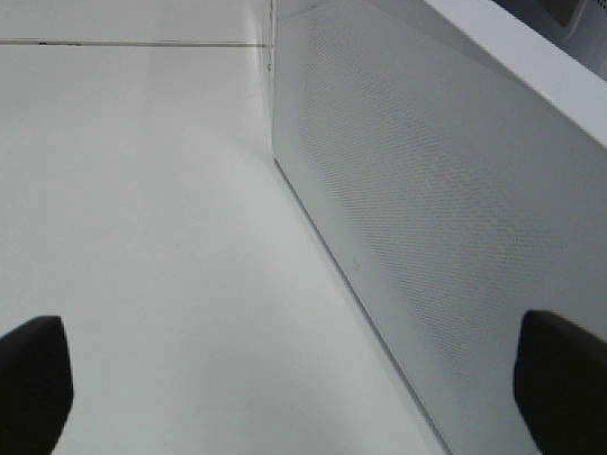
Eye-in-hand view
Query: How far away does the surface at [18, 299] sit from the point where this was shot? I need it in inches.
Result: 16.9 in
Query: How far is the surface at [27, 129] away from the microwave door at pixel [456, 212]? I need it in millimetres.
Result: 464 mm
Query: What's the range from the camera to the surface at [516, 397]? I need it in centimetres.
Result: 12.4 cm
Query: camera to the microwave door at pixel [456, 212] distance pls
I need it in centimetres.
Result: 28.7 cm
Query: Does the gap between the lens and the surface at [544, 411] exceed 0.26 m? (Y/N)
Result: N
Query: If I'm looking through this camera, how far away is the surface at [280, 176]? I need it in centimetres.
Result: 53.9 cm
